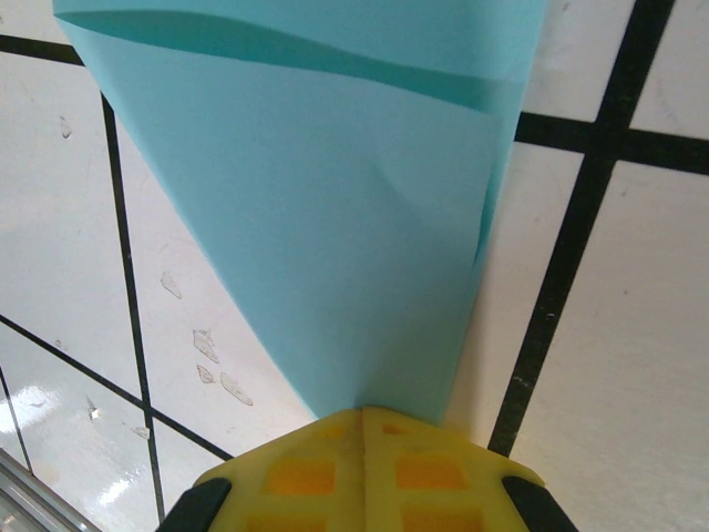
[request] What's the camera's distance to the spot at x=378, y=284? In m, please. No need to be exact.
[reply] About 0.08 meters from the camera.
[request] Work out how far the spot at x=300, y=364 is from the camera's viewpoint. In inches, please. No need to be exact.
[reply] 4 inches.
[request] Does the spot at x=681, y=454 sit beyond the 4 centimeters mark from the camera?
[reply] Yes.
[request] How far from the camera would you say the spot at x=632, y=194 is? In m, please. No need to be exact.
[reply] About 0.06 meters.
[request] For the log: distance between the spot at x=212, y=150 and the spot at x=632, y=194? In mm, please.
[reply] It comes to 71 millimeters.
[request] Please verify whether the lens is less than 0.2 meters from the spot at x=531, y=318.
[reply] Yes.
